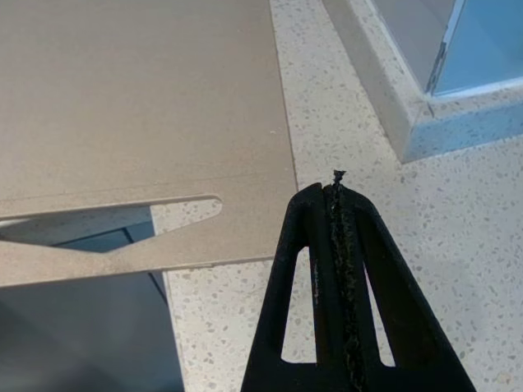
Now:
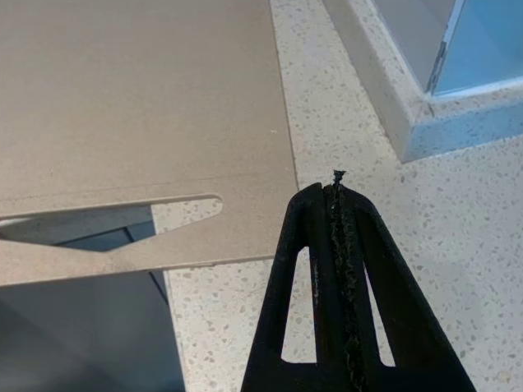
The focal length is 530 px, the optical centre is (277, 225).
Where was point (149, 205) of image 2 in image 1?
[148, 205]
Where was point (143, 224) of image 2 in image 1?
[142, 225]
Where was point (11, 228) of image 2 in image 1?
[10, 229]
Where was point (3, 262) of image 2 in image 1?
[2, 263]
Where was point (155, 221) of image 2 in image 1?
[154, 222]
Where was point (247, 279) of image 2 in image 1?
[246, 280]
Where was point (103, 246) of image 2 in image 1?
[102, 247]
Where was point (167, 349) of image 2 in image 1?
[166, 349]
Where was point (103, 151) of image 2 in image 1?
[102, 152]
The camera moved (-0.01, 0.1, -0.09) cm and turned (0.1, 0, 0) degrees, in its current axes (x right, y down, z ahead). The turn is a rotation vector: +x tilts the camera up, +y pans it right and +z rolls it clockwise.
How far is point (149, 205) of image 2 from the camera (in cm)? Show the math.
Same point in image 1: (148, 205)
Lens distortion: small
Without the rotation = (148, 205) rotated by (-0.1, 0, 0) degrees = (148, 206)
Parallax in x = 148 - 149 = -1 px, too small to triangulate
Estimated depth: about 36.5 cm
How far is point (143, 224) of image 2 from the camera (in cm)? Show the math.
Same point in image 1: (142, 225)
Lens distortion: small
Without the rotation = (142, 225) rotated by (-0.1, 0, 0) degrees = (142, 226)
Parallax in y = 226 - 224 = 2 px, too small to triangulate
Estimated depth: about 36.3 cm
